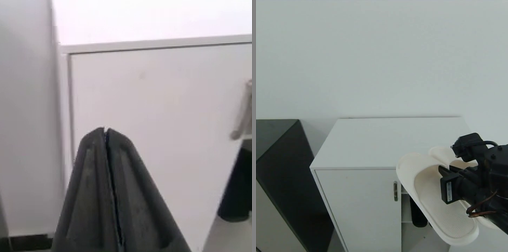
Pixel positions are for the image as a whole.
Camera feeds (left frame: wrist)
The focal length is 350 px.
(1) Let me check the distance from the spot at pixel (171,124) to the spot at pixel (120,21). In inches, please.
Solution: About 6.0 inches
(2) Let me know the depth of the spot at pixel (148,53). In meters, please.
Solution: About 0.436 meters
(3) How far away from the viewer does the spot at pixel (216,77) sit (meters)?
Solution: About 0.477 meters
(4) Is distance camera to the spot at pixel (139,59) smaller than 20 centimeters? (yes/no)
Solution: No
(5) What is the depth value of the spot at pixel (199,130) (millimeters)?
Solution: About 522 millimeters
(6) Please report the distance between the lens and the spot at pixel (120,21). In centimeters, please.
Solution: About 46.6 centimeters
